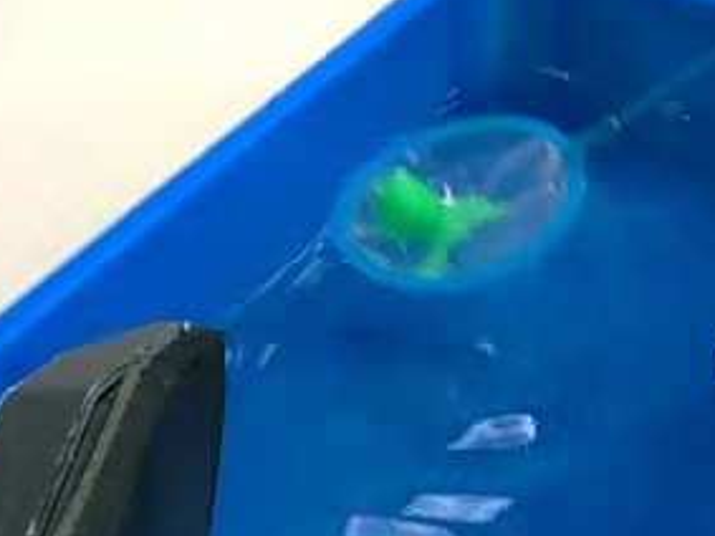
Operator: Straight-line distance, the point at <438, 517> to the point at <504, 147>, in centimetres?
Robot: 14.6 centimetres
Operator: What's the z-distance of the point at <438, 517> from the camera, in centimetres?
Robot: It's roughly 25.2 centimetres from the lens.
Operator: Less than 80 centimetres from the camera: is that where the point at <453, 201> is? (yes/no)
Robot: Yes.
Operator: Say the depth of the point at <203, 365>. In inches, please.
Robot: The point at <203, 365> sits about 3.5 inches away.
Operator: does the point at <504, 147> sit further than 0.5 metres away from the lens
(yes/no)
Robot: No.
